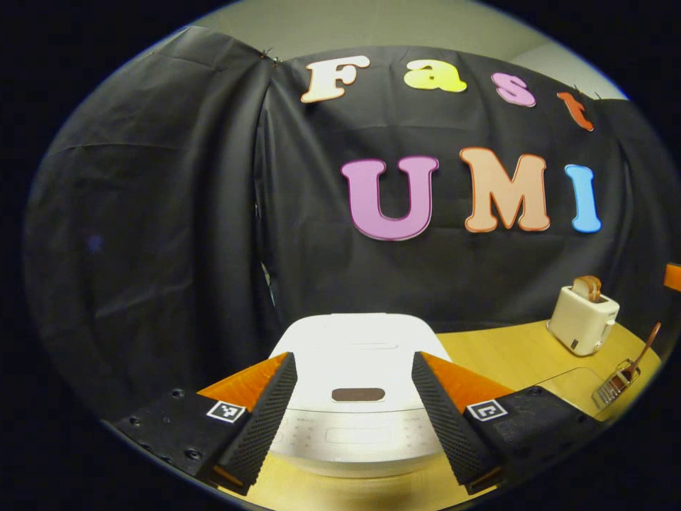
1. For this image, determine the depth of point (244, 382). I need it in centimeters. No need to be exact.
10 centimeters
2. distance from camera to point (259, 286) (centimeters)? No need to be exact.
72 centimeters
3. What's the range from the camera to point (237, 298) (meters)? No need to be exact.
0.62 meters
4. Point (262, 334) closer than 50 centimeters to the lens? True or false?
false
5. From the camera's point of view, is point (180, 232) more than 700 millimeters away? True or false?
false
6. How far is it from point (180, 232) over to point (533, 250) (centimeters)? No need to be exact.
101 centimeters
